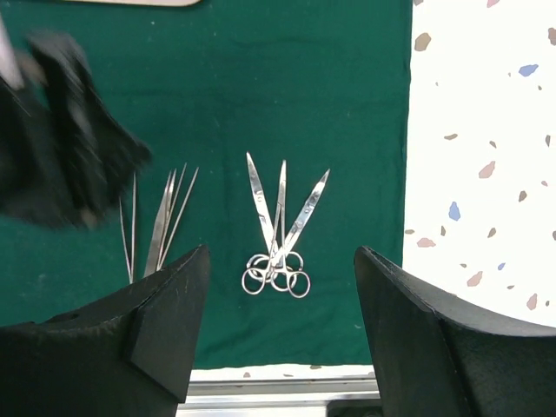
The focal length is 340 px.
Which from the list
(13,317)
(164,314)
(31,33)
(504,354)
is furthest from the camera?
(13,317)

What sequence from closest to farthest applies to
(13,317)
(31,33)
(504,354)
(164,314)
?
(504,354) < (164,314) < (31,33) < (13,317)

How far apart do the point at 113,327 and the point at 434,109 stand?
13.79 inches

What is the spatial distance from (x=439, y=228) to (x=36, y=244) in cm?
42.1

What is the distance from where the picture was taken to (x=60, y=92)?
0.524 feet

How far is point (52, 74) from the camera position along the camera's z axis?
15.5cm

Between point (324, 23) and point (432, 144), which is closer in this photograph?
point (324, 23)

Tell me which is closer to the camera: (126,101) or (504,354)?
(504,354)

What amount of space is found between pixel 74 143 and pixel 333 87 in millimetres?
238

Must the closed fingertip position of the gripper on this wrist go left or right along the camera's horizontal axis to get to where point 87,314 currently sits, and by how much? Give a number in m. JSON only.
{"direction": "left", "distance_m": 0.044}

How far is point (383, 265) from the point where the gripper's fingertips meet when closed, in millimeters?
48

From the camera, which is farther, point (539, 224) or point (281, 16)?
point (539, 224)

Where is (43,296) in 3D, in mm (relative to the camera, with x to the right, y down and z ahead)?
(-256, 88, 357)

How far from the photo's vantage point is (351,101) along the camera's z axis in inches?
13.14

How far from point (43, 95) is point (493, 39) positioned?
376mm

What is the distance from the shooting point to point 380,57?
0.327 m

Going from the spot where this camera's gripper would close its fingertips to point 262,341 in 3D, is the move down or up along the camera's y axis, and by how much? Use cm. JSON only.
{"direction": "down", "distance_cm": 12.2}

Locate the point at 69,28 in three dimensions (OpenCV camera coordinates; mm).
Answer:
(-199, -171, 311)

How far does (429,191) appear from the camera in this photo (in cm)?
35.4

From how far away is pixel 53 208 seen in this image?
0.174 metres

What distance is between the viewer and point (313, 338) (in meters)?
0.377

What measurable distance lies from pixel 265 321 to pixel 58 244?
0.230 meters

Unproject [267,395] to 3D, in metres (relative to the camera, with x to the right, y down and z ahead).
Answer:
(-0.021, 0.211, 0.393)

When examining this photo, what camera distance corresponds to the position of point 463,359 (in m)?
0.060

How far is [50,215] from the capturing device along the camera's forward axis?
0.580 ft

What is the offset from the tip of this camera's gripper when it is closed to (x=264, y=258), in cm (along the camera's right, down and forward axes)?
(-2.0, 2.9, 21.0)

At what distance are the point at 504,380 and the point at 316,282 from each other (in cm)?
31.5
